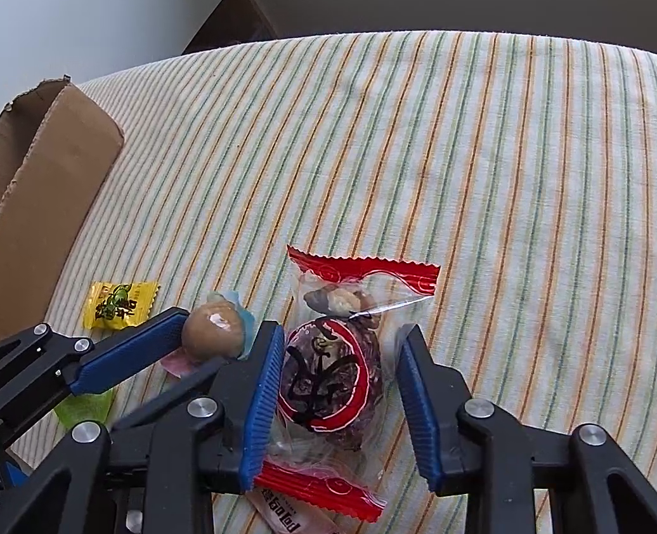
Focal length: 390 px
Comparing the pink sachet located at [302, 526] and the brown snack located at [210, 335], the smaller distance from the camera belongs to the pink sachet.
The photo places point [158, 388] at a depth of 6.3 inches.
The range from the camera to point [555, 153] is 5.1 inches.
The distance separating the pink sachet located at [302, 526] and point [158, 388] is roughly 3.4 inches.
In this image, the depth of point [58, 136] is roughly 7.2 inches.
